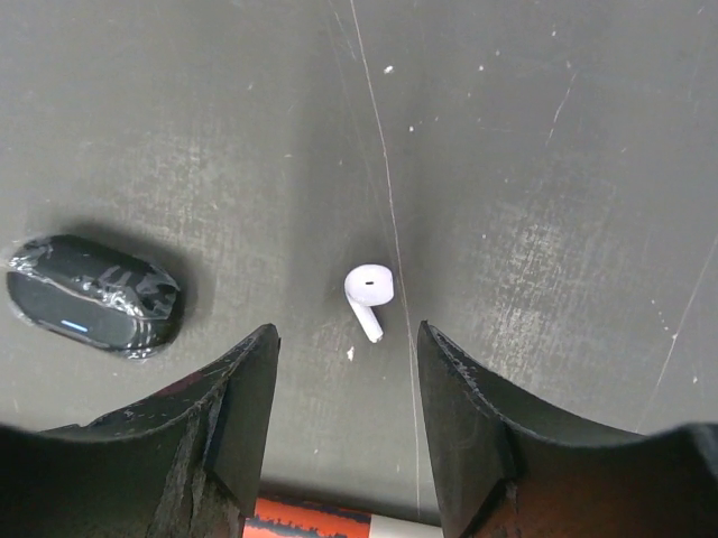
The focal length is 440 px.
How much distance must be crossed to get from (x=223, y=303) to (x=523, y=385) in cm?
12.5

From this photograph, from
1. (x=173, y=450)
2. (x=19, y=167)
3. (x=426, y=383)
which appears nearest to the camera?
(x=173, y=450)

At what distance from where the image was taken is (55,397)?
201 mm

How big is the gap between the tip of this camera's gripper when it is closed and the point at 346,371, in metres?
0.038

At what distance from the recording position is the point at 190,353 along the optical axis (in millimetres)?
186

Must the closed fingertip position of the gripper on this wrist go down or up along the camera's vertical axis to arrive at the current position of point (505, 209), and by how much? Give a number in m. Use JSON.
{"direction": "up", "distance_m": 0.043}

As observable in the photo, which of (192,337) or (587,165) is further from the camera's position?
(192,337)

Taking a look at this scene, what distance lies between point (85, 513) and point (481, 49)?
15.2 cm

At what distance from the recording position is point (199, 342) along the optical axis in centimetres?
18.4

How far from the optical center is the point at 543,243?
0.516 ft

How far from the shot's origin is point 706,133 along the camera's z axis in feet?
0.463

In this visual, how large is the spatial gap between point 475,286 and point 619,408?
0.258ft

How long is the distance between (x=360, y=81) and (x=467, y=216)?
0.195 ft

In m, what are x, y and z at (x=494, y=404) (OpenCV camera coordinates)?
(0.026, 0.025, 0.083)

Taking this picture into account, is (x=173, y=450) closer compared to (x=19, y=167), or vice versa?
(x=173, y=450)

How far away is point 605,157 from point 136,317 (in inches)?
6.76

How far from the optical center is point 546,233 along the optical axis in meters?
0.156

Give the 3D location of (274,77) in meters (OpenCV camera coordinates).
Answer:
(-0.029, -0.067, 0.150)

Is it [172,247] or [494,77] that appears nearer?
[494,77]

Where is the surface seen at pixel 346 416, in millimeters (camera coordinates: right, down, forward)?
(-5, 62, 188)

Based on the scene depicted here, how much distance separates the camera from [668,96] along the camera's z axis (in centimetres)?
13.9

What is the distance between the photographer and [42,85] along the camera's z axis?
158 millimetres

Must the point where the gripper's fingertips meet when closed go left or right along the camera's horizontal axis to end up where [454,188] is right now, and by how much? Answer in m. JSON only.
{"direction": "right", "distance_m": 0.038}

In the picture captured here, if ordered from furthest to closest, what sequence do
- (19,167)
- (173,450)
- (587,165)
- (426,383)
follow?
(19,167) → (587,165) → (426,383) → (173,450)

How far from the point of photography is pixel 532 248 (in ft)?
0.519

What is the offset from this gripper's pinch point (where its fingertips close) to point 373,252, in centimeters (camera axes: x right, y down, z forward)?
(0.9, -2.8, 1.6)

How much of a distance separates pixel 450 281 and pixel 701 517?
13.3 cm
